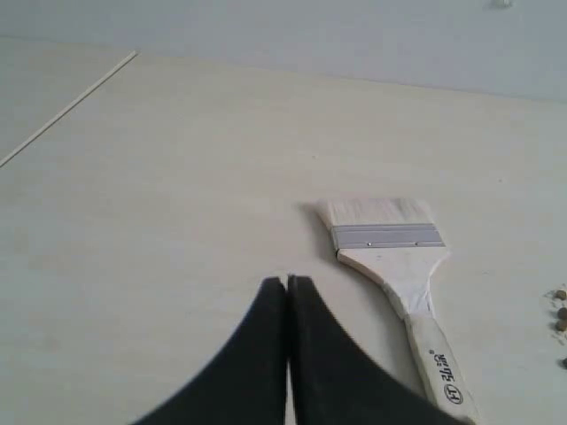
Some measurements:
1. Tell me by how much the spot at [298, 129] is farther from the camera than the paint brush at [389, 253]. (in cm) Leave out the unit.
15.7
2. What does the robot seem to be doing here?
It may be reaching for the brush on the table, though a single photo doesn't make the task certain.
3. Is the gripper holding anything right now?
No, it doesn't appear to be holding anything.
4. Which is further off, the spot at [558, 80] or the spot at [320, 311]?
spot at [558, 80]
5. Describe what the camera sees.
A flat paint brush with pale bristles, a grey band and a white handle lies on a light-coloured tabletop. A dark, pointed shape that looks like part of the gripper rises from the bottom edge of the view. A thin pale strip runs along the upper left, and a few small dark bits sit at the right edge.
